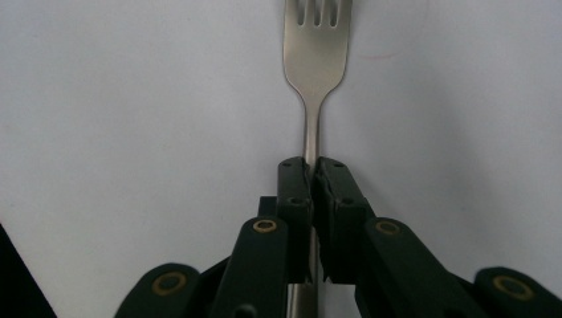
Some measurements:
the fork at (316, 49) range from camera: 8.7 centimeters.
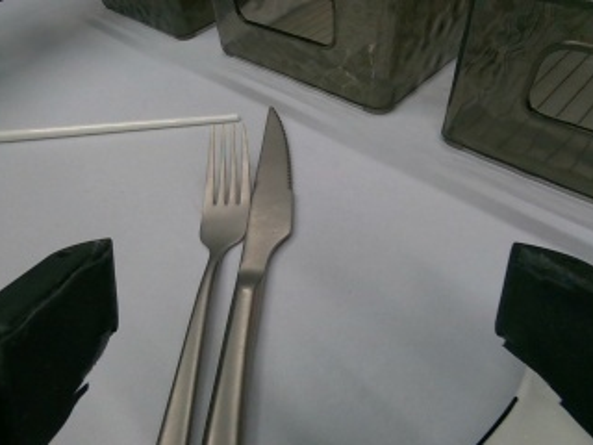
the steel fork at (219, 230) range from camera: 18.6 centimeters.
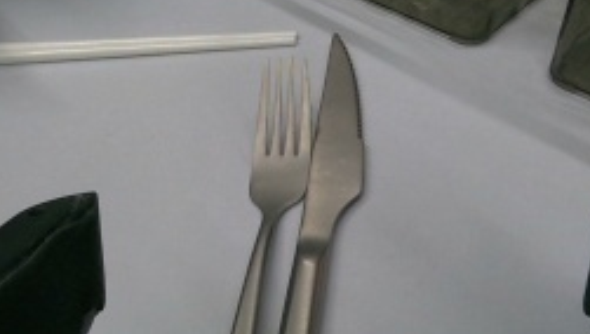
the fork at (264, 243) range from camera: 18.0 centimeters.
